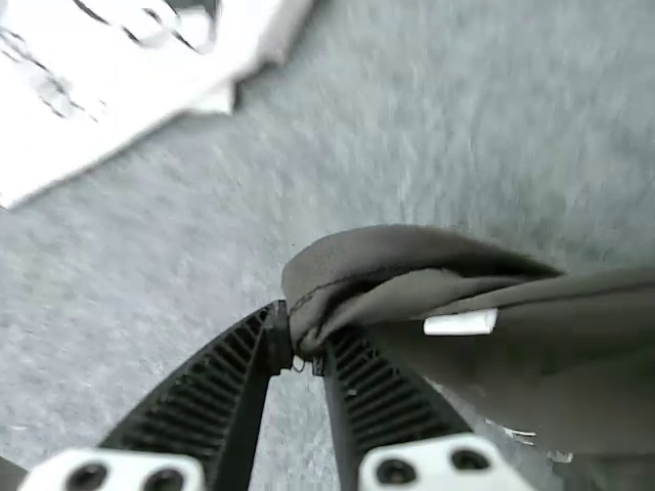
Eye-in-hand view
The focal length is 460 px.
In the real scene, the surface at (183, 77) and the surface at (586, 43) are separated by 19.6 cm, point to point.
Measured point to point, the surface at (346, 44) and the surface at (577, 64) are 10.7 cm apart.
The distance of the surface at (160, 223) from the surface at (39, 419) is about 13.9 cm.
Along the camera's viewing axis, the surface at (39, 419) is 27.2 cm out.
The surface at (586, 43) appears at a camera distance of 21.4 cm.
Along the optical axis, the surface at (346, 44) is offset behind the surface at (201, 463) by 15.3 cm.
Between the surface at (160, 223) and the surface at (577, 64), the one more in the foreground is the surface at (577, 64).
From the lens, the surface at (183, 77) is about 24.4 cm away.
